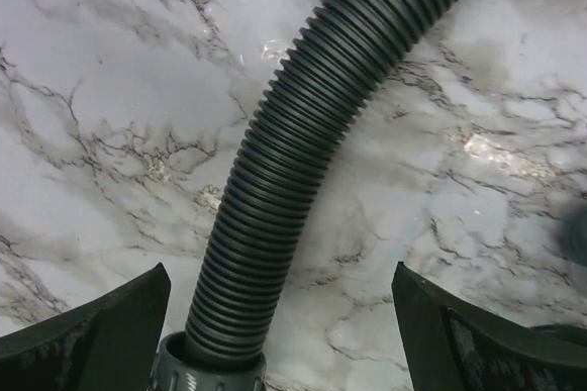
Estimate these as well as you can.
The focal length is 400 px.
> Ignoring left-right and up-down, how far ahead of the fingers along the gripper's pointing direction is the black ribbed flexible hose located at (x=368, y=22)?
9.1 cm
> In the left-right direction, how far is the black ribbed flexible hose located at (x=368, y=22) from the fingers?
3.7 cm right
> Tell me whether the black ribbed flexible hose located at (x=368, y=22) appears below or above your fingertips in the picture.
above
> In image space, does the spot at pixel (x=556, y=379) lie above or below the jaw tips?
below
